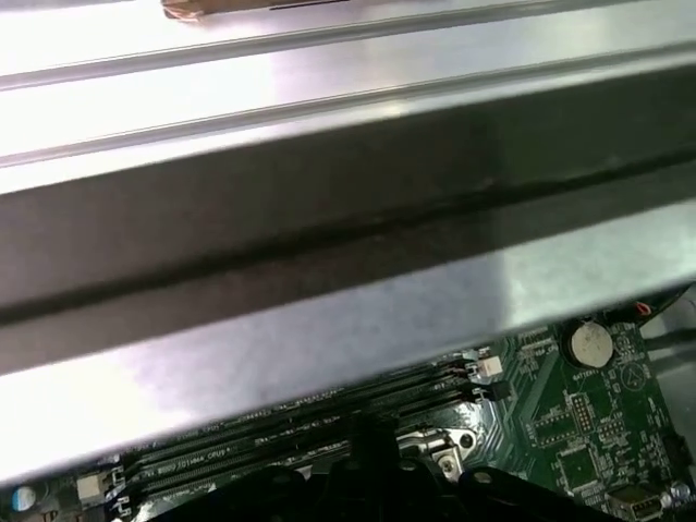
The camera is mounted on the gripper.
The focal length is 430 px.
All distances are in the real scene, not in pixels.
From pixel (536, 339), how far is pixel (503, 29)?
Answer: around 0.168 meters
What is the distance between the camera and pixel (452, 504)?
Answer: around 0.089 meters
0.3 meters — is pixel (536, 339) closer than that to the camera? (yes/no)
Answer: yes
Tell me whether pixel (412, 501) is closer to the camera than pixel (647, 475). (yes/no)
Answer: yes
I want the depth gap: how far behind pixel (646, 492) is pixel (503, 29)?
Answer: around 0.058 meters
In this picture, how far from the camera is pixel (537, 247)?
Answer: around 0.034 meters
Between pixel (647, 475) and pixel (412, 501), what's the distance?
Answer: around 0.159 meters
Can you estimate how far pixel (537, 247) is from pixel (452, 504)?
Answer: around 0.076 meters
